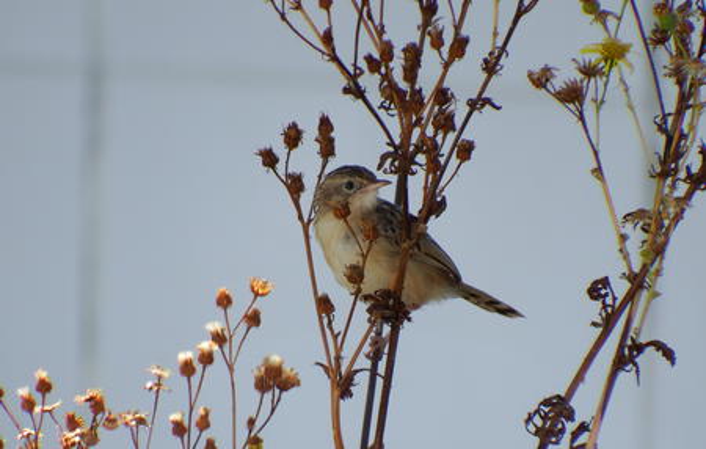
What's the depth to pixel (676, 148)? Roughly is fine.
57 centimetres
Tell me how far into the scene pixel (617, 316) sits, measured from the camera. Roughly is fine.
57 centimetres
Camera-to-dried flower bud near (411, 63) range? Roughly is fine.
59 centimetres
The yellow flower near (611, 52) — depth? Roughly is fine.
58 centimetres
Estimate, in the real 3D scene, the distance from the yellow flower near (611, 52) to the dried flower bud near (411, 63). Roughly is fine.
8 centimetres
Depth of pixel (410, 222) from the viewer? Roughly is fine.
59 centimetres
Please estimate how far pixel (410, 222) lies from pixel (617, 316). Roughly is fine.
9 centimetres
